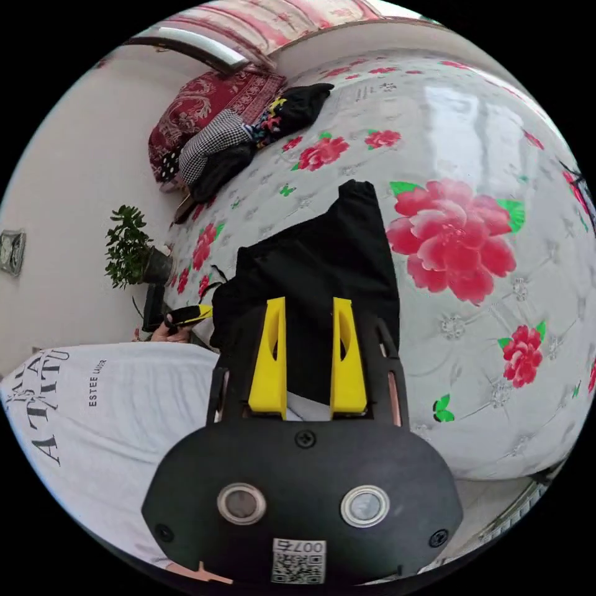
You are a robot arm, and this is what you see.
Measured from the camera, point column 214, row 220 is 0.808 metres away.
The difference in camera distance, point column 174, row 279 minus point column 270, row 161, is 0.439 metres.
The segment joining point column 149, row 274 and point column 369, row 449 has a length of 1.405 metres.
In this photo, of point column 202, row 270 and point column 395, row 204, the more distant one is point column 202, row 270.
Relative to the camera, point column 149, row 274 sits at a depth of 0.933 metres.
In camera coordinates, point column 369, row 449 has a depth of 0.040 metres.
